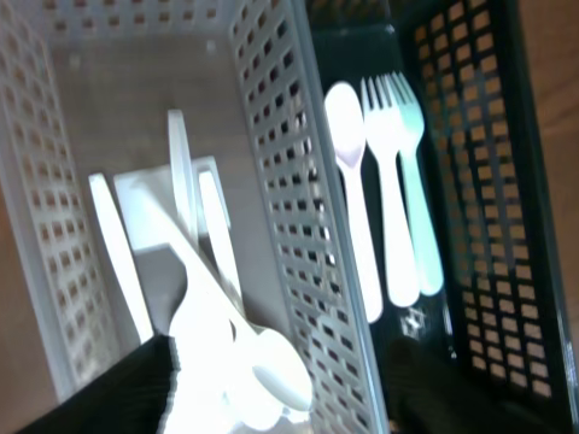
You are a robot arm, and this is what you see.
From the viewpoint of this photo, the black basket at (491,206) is 24.0 centimetres away.
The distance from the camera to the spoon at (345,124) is 24.7 centimetres.
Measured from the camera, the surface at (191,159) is 23.7 centimetres away.
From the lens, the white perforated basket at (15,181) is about 13.5 centimetres away.
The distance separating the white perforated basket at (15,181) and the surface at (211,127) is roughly 12.4 centimetres.
